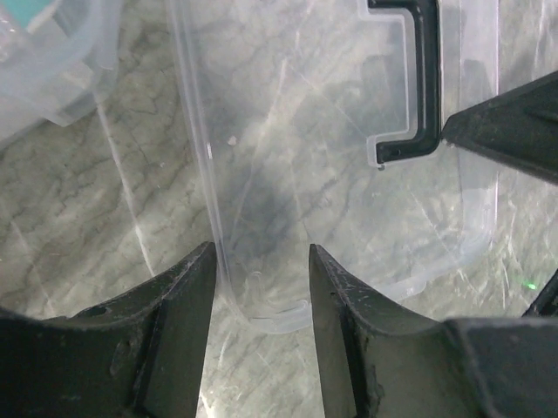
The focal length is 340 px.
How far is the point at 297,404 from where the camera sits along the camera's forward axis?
0.618ft

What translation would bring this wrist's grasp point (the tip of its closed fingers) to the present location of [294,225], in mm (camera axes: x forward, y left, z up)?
(23, -7, 12)

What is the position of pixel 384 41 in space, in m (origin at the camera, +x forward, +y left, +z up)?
(0.181, -0.057, 0.091)

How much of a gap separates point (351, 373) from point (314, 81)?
0.137 meters

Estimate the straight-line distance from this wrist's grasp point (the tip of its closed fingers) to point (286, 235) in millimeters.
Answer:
23

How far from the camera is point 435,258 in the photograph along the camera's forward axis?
0.220m

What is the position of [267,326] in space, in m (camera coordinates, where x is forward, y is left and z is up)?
(0.174, 0.005, -0.059)

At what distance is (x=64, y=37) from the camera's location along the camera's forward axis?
4.80 inches

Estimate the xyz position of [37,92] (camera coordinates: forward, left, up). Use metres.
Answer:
(0.121, 0.086, 0.042)

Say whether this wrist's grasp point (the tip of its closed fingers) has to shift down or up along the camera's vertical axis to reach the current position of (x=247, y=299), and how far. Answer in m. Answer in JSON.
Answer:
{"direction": "down", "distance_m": 0.024}

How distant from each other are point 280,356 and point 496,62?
0.750ft

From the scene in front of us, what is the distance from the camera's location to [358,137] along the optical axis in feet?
0.597

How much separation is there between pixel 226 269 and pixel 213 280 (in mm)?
22

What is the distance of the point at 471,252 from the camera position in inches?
9.25

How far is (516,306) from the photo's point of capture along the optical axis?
26.8 cm

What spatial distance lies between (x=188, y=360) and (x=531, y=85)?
0.174 metres

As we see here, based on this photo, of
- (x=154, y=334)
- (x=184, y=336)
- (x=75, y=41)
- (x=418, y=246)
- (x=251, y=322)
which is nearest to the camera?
(x=154, y=334)

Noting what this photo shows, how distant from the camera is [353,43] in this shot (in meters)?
0.173

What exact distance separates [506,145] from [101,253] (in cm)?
18.1

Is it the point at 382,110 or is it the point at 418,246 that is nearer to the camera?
the point at 382,110

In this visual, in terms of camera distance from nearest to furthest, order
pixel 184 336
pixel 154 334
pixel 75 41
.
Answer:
pixel 154 334, pixel 184 336, pixel 75 41

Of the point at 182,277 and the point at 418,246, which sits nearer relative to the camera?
the point at 182,277

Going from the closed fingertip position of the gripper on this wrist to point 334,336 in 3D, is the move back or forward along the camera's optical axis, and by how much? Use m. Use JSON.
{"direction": "back", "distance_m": 0.058}

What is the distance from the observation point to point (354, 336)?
70 millimetres

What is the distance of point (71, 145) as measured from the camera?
12.7cm

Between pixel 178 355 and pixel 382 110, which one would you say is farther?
pixel 382 110

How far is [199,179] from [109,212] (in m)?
0.038
